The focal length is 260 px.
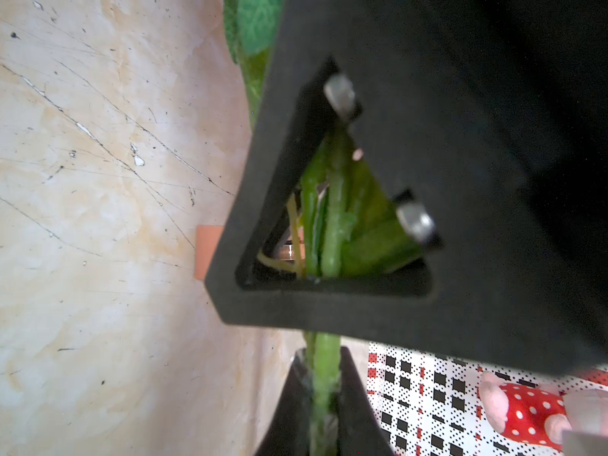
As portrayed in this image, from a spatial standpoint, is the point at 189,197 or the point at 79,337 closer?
the point at 79,337

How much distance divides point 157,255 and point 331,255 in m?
0.194

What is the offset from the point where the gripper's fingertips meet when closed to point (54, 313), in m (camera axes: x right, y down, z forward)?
(-0.159, -0.001, 0.072)

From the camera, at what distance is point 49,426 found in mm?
167

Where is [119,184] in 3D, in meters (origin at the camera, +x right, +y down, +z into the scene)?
(-0.131, -0.029, 0.191)

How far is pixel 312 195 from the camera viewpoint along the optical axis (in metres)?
0.066

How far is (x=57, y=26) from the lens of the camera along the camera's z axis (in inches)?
6.43

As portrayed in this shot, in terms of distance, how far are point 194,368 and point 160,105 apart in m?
0.211

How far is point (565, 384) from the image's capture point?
0.372 meters

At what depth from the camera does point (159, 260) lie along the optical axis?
21.3 cm

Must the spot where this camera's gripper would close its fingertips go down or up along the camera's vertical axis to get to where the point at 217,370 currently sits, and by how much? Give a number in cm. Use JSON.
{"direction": "down", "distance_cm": 8.0}

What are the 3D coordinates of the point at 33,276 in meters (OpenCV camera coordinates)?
(-0.157, 0.026, 0.160)

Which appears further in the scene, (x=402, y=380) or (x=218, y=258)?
(x=402, y=380)

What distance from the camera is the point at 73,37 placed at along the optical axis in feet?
0.555

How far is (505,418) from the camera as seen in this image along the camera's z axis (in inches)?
13.10

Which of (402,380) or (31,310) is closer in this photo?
(31,310)

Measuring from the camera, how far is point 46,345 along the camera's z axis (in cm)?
16.5

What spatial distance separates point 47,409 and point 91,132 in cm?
16.3

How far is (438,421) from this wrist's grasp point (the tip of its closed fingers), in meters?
0.551

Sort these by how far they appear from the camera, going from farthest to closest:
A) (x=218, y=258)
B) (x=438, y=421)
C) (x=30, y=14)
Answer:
(x=438, y=421) → (x=30, y=14) → (x=218, y=258)

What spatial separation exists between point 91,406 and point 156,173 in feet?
0.514

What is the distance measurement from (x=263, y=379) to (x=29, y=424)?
19.2 centimetres

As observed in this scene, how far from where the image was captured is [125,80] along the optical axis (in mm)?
192

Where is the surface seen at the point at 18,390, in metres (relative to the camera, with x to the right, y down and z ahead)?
(-0.162, 0.086, 0.157)

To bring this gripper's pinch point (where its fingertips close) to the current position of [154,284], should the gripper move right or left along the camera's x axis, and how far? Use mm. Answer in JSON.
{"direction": "left", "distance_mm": 125}

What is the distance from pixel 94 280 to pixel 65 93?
11.2cm

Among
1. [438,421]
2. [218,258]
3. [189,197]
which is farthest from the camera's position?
[438,421]
